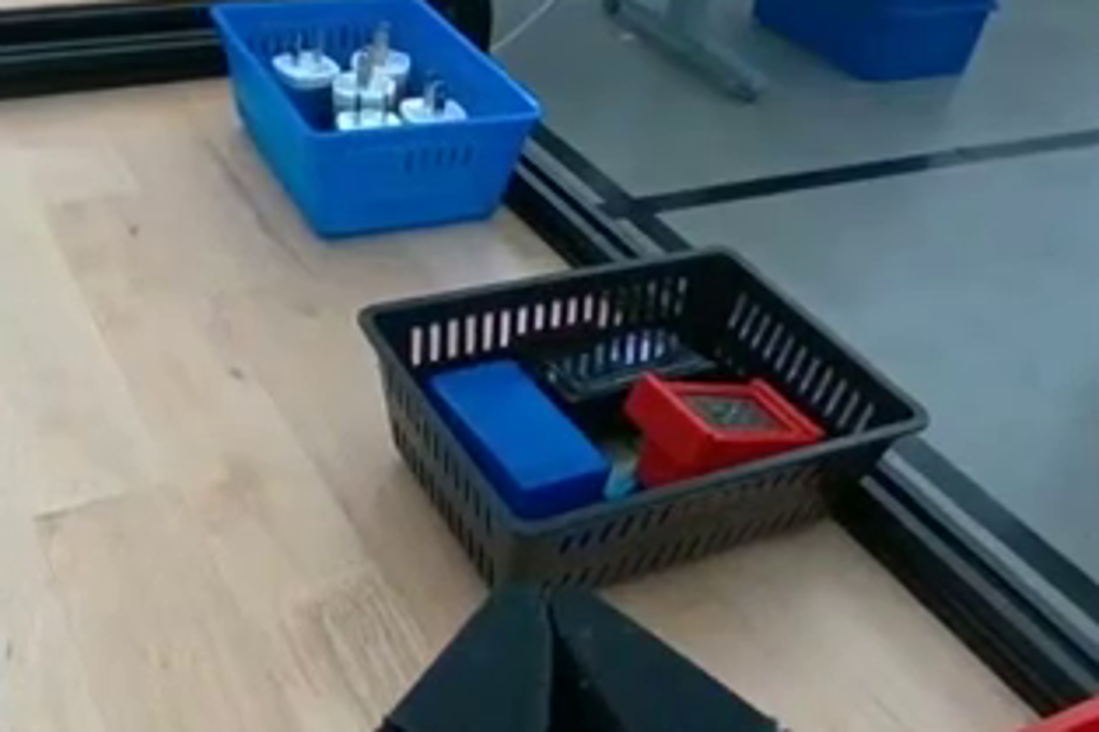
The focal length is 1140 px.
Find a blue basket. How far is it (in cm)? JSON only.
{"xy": [379, 180], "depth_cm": 49.7}
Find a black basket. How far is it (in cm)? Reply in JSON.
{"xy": [698, 295], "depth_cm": 43.2}
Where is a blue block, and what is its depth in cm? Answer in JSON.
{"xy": [544, 464], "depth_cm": 36.1}
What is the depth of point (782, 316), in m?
0.41
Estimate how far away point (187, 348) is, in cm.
44.1
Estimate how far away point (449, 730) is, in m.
0.07
